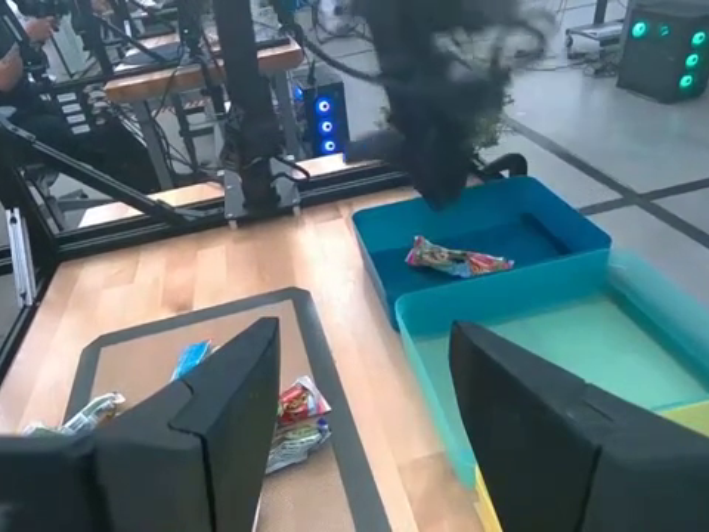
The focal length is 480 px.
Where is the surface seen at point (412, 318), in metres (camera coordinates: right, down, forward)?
(0.060, 0.055, 0.507)

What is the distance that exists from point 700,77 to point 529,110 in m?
0.997

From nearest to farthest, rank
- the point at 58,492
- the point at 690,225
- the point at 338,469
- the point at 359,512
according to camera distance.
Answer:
the point at 58,492, the point at 359,512, the point at 338,469, the point at 690,225

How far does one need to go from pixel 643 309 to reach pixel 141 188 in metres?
2.136

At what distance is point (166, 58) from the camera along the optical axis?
1.857 meters

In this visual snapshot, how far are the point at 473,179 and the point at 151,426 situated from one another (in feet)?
2.599

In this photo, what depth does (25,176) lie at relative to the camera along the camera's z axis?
69.9 centimetres

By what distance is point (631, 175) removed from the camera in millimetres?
2407

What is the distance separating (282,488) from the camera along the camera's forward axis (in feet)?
1.338

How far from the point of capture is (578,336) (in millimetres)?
512

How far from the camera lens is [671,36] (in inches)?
117.04

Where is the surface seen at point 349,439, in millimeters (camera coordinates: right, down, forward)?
(-6, 160, 441)

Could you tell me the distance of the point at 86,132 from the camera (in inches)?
75.44

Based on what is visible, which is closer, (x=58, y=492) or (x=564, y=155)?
(x=58, y=492)

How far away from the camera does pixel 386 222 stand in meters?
0.640

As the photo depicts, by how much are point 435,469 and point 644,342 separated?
25.4 cm

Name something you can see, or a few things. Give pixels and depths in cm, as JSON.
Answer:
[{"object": "bar", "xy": [458, 259], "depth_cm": 59.3}]

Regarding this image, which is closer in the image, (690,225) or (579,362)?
(579,362)
